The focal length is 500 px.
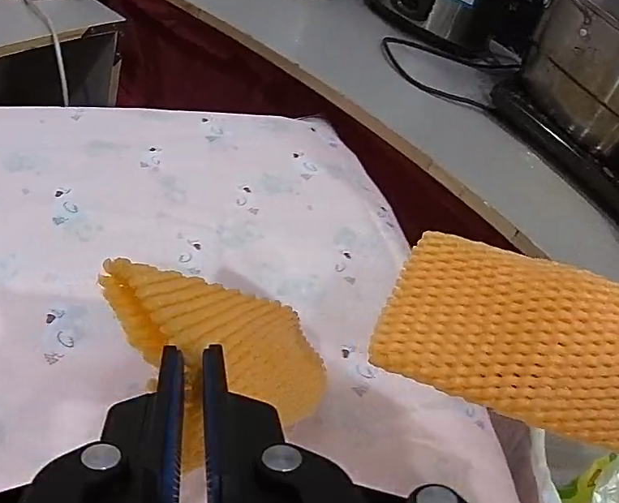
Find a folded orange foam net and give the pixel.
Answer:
[232,337]

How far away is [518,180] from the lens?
557 millimetres

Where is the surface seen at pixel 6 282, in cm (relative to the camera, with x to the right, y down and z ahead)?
(-19.4, 2.2, 28.0)

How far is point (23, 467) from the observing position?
21.3 cm

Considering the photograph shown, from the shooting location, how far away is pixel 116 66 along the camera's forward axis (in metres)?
0.685

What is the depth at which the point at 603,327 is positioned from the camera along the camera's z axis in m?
0.171

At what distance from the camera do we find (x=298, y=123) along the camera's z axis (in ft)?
1.713

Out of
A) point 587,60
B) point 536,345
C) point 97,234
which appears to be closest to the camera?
point 536,345

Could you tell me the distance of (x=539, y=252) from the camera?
474 millimetres

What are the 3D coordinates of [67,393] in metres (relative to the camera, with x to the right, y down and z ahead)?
(-0.134, 0.083, 0.252)

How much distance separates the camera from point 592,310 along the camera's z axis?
0.175 m

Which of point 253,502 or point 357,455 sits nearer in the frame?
point 253,502

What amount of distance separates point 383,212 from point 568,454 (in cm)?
27.2

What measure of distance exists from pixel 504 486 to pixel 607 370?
191 millimetres

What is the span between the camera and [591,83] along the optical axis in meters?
0.556

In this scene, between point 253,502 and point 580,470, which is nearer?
point 253,502

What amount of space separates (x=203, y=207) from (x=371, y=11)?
1.993ft

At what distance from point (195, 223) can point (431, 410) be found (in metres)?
0.223
